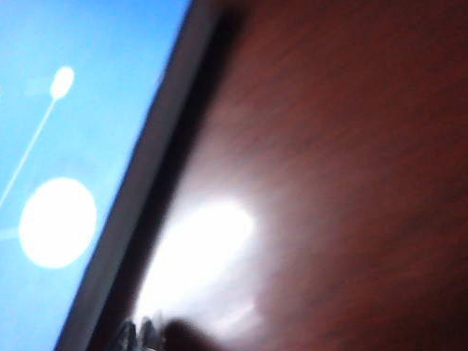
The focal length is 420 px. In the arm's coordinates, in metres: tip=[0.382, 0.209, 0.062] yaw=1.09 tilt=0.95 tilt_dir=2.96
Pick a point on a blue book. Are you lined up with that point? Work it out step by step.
Blue book: pixel (30, 76)
Where the gripper would land if lowered vertically: (162, 328)
Gap right in the image: about -0.034 m
Gap up in the image: about 0.068 m
Image right, in the arm's axes = (cos(yaw), sin(yaw)) = (cos(1.09), sin(1.09)) = (0.462, 0.887)
Image up, in the arm's axes = (-sin(yaw), cos(yaw)) = (-0.887, 0.462)
Move = gap right * image right + gap up * image up = -0.034 * (0.462, 0.887) + 0.068 * (-0.887, 0.462) = (-0.076, 0.001) m
New position = tip + move = (0.382, 0.209) + (-0.076, 0.001) = (0.306, 0.210) m
Distance to move = sqrt((-0.076)^2 + 0.001^2) = 0.076 m
Lined up (within 0.02 m)? 0.076 >= 0.02, so no
